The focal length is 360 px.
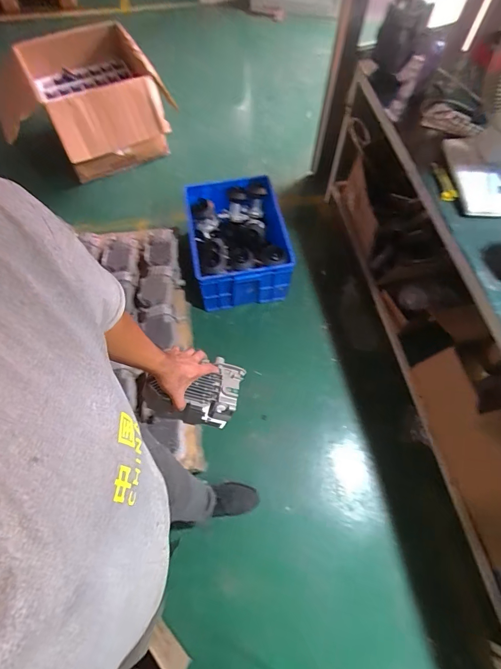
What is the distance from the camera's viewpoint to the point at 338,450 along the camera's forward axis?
1.465 metres

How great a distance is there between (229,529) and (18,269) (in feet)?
4.586

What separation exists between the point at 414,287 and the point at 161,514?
1.490m

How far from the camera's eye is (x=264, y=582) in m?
1.252

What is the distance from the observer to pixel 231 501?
1.336 meters

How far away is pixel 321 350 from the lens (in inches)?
66.04

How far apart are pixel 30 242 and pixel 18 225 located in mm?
12

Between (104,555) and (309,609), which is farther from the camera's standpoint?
(309,609)

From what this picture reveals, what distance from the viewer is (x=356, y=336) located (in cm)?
165.0

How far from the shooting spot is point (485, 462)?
1243 millimetres

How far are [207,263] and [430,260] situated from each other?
88.2 centimetres

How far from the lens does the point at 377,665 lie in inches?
45.03

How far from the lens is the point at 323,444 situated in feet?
4.855

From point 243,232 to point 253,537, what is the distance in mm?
1320

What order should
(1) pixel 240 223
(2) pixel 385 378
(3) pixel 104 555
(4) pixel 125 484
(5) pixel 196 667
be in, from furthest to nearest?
(1) pixel 240 223 > (2) pixel 385 378 > (5) pixel 196 667 > (4) pixel 125 484 > (3) pixel 104 555

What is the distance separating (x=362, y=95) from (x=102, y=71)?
1.598m

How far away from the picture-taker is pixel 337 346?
1.675 metres

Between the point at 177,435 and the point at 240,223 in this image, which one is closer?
the point at 177,435

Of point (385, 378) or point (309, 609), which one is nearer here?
point (309, 609)

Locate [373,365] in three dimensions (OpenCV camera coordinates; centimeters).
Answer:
(54.0, 13.7, 159.2)

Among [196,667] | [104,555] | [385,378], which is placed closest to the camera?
[104,555]

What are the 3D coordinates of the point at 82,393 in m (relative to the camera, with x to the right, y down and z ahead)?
(-0.121, 0.043, 0.262)

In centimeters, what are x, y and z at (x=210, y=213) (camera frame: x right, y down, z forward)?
(-19.0, -57.3, 171.8)
